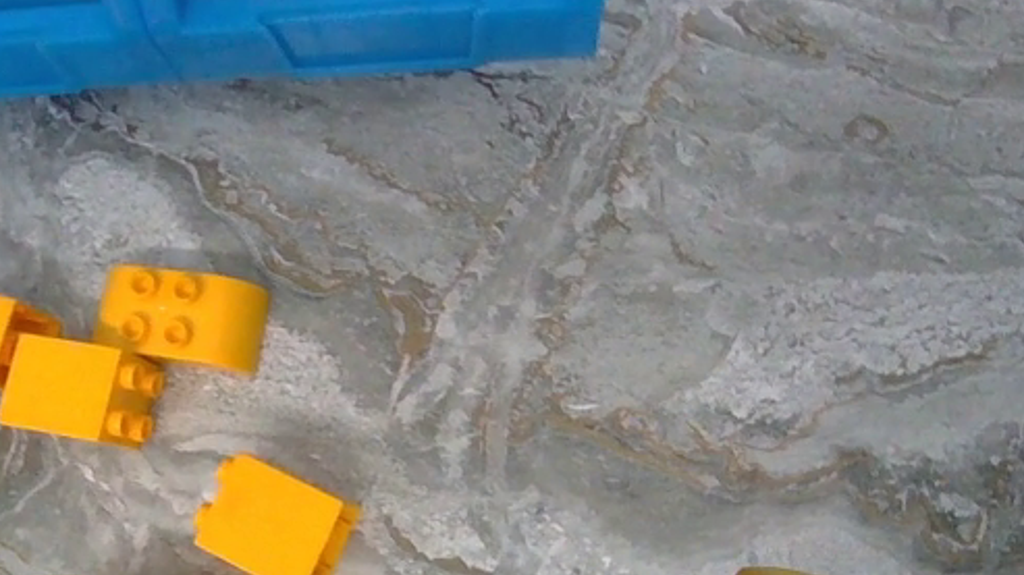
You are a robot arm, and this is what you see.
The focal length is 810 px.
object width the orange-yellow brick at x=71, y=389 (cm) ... 3
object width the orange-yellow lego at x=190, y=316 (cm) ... 3
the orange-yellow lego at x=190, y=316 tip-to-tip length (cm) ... 6
